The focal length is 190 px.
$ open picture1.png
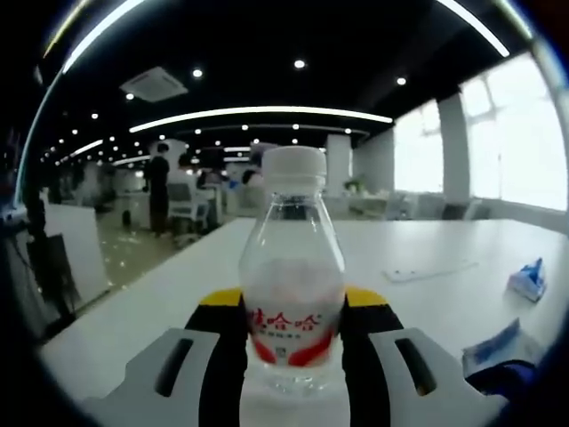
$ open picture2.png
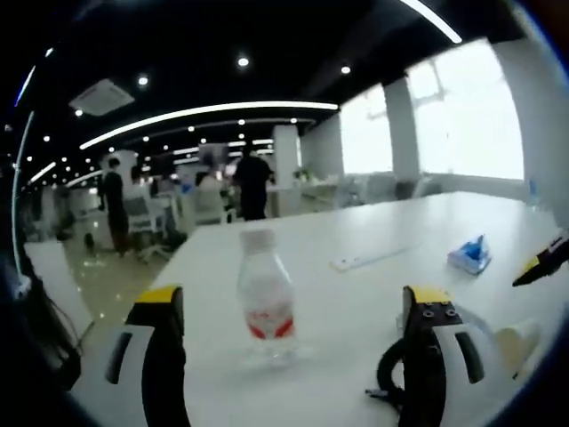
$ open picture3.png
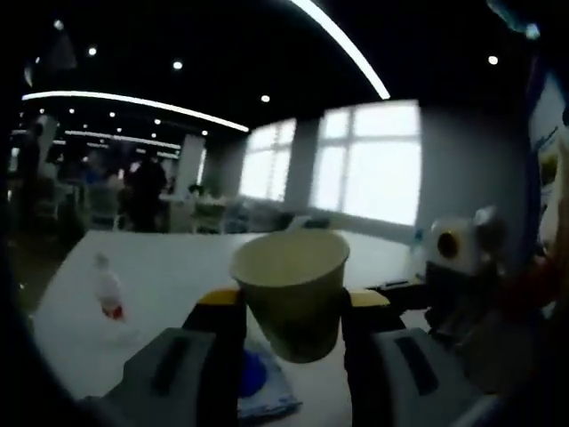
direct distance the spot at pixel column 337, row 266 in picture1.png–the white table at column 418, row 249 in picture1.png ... 1.6 ft
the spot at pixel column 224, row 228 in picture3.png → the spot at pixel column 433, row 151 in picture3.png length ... 10.1 ft
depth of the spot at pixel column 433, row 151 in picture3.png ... 5.9 ft
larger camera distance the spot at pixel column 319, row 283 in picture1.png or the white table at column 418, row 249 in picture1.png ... the white table at column 418, row 249 in picture1.png
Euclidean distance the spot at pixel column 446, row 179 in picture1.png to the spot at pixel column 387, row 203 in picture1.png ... 4.3 ft
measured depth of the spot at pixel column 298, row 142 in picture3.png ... 11.2 ft
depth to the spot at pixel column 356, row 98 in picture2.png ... 11.6 ft
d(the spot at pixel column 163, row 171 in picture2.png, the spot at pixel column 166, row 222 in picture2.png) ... 2.8 ft
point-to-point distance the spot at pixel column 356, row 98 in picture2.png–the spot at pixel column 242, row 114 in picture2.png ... 9.7 ft
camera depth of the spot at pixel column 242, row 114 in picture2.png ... 15.0 ft
